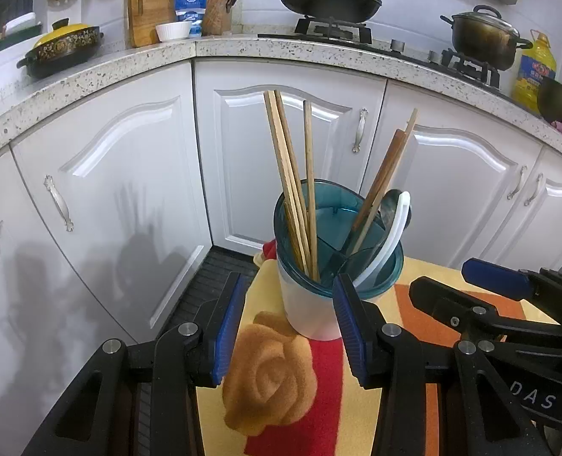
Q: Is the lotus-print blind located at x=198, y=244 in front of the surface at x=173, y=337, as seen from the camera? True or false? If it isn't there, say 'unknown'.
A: unknown
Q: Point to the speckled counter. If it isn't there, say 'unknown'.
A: x=248, y=47
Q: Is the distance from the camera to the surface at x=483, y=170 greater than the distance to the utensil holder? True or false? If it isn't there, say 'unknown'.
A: true
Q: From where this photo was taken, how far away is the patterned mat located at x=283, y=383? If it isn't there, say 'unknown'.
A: approximately 9.3 inches
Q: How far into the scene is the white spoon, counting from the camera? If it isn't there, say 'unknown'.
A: approximately 8.1 inches
